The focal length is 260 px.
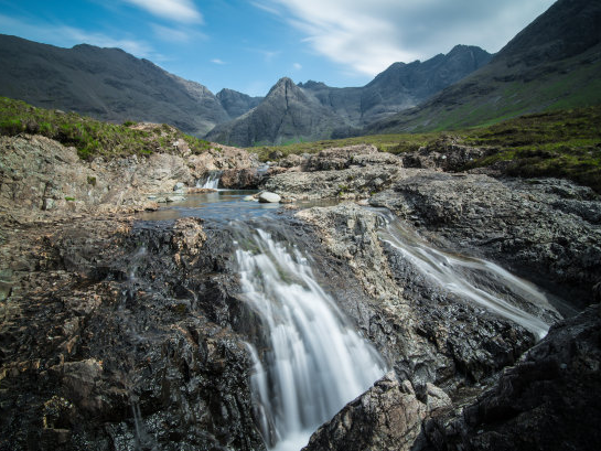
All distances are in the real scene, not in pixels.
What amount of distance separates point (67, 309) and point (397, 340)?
31.4 feet

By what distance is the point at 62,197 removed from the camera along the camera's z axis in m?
12.5

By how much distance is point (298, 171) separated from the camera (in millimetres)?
30528

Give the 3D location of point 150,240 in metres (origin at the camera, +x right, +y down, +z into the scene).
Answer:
(-5.68, 0.58, 9.61)

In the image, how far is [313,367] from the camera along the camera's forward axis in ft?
25.7

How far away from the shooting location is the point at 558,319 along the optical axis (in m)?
10.2

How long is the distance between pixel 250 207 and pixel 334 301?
10024mm

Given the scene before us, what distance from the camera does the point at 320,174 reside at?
1019 inches

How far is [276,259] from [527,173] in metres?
23.0

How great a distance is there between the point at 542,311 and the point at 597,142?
26.3 m

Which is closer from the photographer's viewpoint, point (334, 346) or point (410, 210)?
point (334, 346)

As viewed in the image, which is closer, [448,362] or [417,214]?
[448,362]

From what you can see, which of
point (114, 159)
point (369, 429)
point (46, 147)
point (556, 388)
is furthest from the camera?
point (114, 159)

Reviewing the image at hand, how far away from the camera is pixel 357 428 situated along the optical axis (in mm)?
4640

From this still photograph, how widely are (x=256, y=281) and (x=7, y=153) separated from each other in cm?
1280

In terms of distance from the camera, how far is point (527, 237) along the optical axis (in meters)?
12.8

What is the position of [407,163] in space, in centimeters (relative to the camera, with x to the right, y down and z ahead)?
(1169, -681, 2973)

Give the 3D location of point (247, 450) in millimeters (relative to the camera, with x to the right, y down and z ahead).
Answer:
(-1220, 5111, 5917)

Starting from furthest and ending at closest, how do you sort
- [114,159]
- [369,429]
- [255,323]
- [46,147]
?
1. [114,159]
2. [46,147]
3. [255,323]
4. [369,429]

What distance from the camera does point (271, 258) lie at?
1058cm

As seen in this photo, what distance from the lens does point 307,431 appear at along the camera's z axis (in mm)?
6819

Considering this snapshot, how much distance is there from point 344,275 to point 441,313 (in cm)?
356

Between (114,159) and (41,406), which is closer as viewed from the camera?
(41,406)
